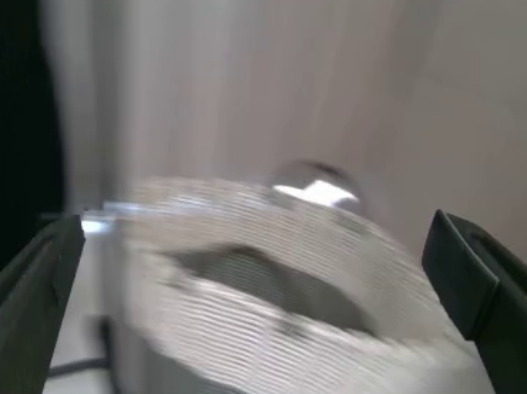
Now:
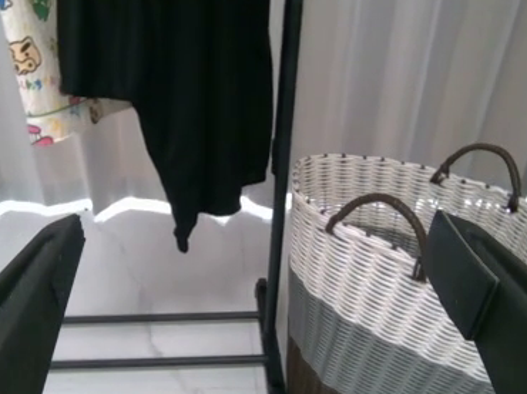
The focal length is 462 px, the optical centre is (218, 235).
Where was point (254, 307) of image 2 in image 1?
[96, 353]
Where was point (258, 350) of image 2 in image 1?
out of view
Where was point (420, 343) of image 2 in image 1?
out of view
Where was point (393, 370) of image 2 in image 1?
out of view
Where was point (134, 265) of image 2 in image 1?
out of view
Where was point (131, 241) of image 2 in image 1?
out of view
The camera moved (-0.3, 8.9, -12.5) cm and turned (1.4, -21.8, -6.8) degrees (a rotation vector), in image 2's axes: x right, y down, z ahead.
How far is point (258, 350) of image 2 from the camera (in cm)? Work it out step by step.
In image 1: out of view, so can't triangulate
Estimated depth ≈ 106.2 cm
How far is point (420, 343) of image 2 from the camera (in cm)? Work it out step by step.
In image 1: out of view, so can't triangulate
Estimated depth ≈ 63.0 cm
